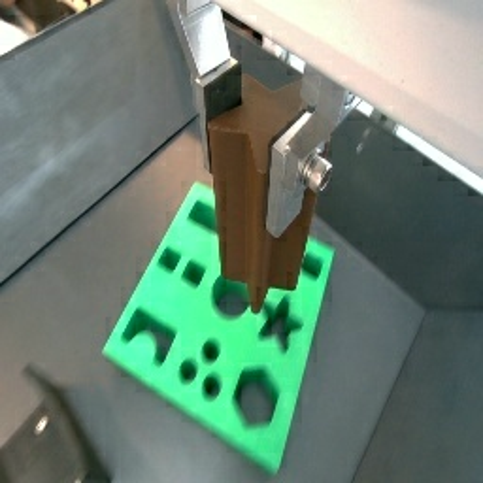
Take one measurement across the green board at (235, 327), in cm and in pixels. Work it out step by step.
Real size ~ 22.5 cm
Opposite edges: (142, 281), (304, 362)
Apparent size = sqrt((304 - 142)**2 + (362 - 281)**2) = 181 px
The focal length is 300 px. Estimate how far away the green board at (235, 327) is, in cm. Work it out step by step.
Depth = focal length * real size / apparent size = 300 * 22.5 / 181 = 37.3 cm
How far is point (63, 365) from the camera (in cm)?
40.1
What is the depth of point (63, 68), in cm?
48.8
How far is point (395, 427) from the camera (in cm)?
35.3
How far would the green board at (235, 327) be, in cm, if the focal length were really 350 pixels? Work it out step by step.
Depth = focal length * real size / apparent size = 350 * 22.5 / 181 = 43.5 cm
